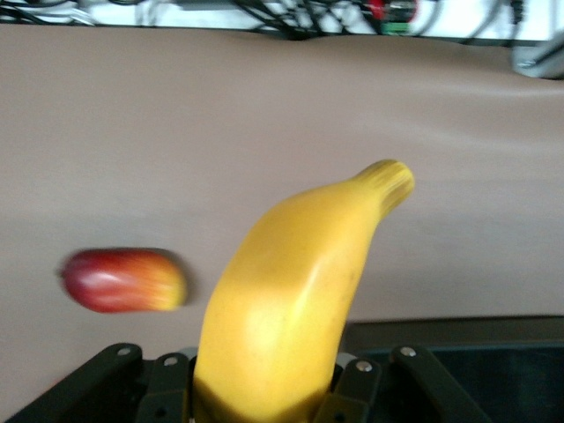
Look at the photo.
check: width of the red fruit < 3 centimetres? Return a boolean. False
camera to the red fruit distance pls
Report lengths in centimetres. 32
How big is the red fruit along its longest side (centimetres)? 11
